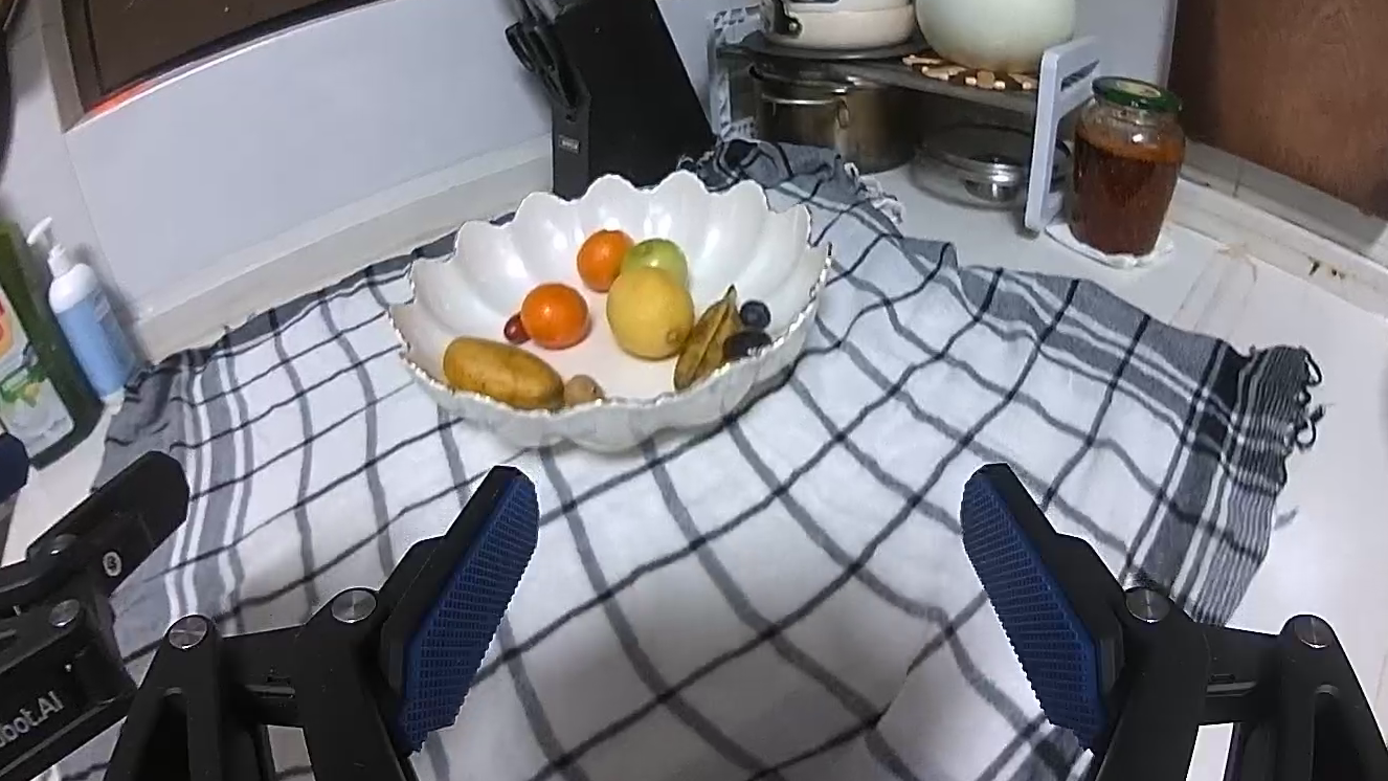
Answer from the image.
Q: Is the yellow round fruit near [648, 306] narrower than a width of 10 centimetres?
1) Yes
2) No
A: 1
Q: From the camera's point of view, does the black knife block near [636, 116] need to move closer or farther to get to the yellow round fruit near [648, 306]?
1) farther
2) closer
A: 2
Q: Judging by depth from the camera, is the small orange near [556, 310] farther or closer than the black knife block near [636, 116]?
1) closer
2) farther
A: 1
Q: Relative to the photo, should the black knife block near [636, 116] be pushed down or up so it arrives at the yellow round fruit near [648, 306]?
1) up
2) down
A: 2
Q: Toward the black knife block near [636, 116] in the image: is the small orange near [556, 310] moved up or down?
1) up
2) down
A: 1
